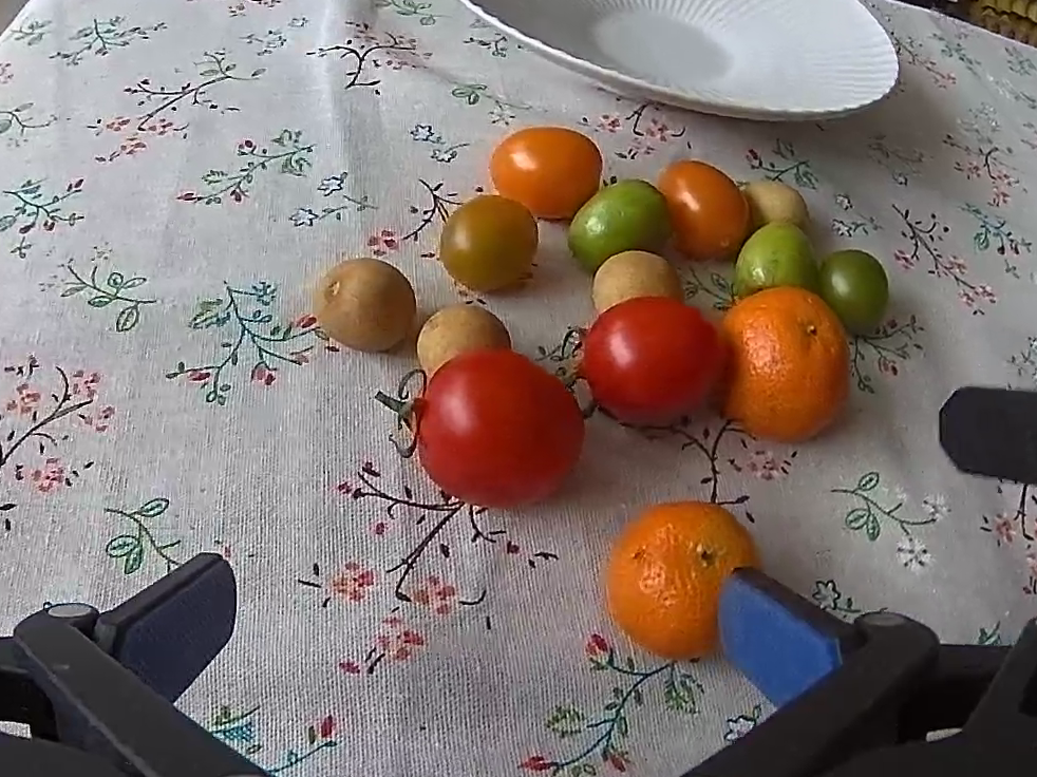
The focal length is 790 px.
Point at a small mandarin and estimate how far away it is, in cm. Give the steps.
Position in the image: (675, 591)
Endpoints: (640, 646), (710, 504)
Apparent span = sqrt((710 - 640)^2 + (646 - 504)^2) = 158 px
Actual span: about 3.5 cm
Distance = focal length * actual span / apparent span = 790 * 3.5 / 158 = 17.5 cm
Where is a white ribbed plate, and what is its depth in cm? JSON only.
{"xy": [807, 82], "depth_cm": 29.6}
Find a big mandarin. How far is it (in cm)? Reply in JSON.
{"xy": [786, 362], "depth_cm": 19.5}
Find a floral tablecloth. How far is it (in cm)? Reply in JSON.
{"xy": [99, 214], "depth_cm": 24.7}
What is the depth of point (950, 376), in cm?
24.0
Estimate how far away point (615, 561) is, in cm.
17.5
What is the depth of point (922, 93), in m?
0.373
